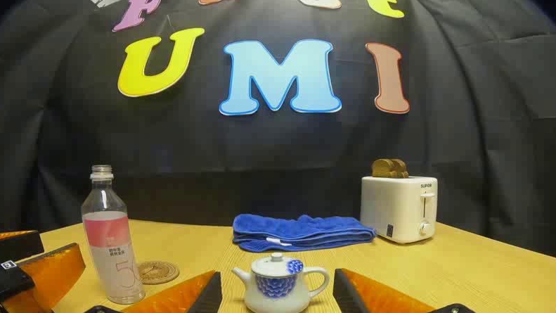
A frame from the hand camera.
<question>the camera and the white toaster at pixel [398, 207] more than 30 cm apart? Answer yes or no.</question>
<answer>yes</answer>
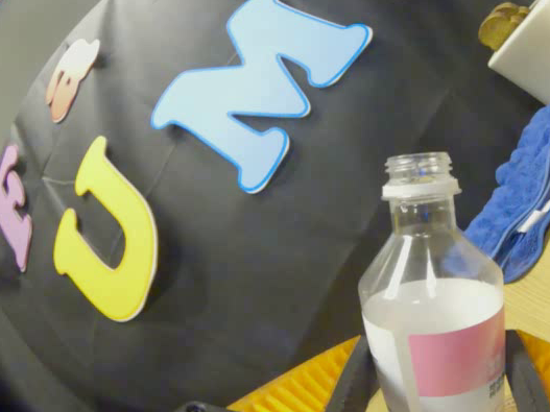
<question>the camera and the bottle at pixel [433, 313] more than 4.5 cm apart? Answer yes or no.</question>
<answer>yes</answer>
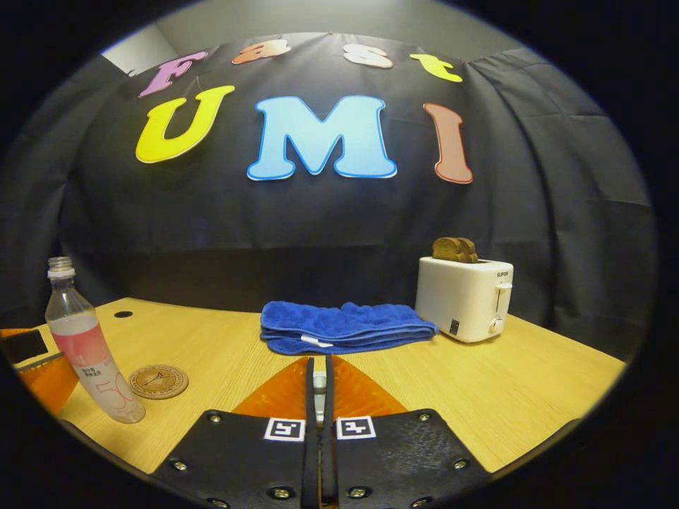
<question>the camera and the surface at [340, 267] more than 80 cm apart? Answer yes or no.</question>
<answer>no</answer>
